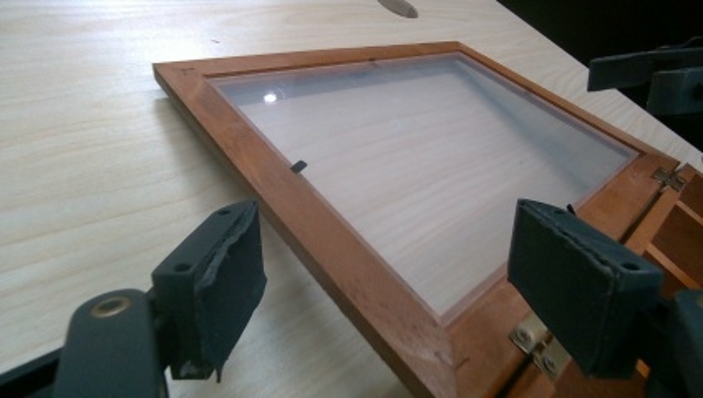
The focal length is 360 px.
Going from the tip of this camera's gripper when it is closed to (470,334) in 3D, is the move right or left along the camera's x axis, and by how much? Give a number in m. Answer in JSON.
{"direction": "right", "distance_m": 0.019}

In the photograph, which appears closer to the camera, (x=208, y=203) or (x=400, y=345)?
(x=400, y=345)

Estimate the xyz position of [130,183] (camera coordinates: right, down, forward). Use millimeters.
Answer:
(-90, -6, 146)

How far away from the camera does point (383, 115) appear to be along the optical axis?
9.20 inches

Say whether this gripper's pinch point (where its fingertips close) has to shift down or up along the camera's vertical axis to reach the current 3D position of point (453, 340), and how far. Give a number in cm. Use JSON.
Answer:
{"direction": "down", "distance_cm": 2.7}

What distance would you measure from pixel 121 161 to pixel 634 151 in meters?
0.30

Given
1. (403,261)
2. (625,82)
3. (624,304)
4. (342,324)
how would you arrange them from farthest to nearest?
(625,82) > (403,261) > (342,324) > (624,304)

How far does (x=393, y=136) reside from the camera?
22.4 centimetres

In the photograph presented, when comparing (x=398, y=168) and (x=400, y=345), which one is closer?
(x=400, y=345)

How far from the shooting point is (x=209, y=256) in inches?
2.75

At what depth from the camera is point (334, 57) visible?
24.3 centimetres

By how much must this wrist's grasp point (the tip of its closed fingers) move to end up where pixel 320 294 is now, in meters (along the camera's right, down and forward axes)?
(-0.022, 0.032, 0.033)

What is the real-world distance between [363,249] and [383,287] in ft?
0.04

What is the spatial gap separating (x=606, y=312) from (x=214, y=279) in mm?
71

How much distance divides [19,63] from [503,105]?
0.31 metres

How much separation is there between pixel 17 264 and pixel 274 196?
8.7 centimetres

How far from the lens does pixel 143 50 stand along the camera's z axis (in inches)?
7.79

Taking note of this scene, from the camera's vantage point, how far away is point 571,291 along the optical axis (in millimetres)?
71

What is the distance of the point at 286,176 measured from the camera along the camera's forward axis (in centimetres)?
12.6

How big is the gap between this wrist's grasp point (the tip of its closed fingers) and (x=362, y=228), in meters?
0.06

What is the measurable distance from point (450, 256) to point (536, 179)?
4.26 inches

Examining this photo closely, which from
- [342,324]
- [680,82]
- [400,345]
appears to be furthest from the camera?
[680,82]

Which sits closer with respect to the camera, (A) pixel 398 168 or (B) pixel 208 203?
(B) pixel 208 203

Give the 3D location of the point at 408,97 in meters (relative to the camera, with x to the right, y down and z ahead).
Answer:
(0.043, -0.073, 0.259)

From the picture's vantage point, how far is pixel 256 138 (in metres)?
0.15

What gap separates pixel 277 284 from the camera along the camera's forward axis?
14.2 centimetres

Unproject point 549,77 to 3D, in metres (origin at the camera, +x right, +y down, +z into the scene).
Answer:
(0.225, -0.136, 0.401)
